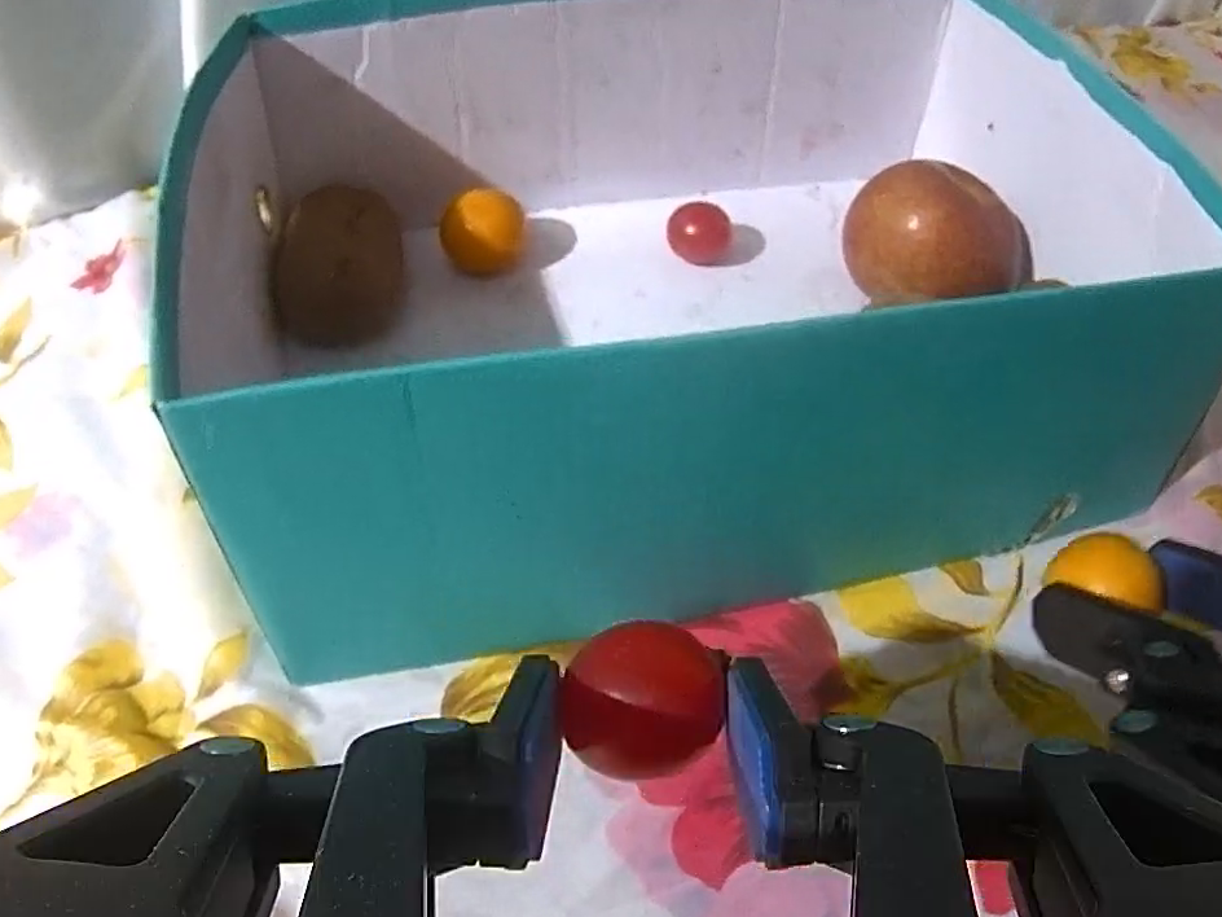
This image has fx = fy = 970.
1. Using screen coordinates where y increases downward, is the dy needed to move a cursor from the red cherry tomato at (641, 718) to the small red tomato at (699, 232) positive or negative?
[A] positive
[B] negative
B
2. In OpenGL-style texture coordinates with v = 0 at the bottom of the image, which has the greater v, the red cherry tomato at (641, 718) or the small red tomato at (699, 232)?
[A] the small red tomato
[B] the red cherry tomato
A
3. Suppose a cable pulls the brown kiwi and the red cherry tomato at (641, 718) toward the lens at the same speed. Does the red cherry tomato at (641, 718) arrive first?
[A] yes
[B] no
A
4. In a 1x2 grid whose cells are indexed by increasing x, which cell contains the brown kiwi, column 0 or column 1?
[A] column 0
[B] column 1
A
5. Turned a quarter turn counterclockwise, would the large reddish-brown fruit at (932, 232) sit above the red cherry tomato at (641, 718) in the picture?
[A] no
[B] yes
B
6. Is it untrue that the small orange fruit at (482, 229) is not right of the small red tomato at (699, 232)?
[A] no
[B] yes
A
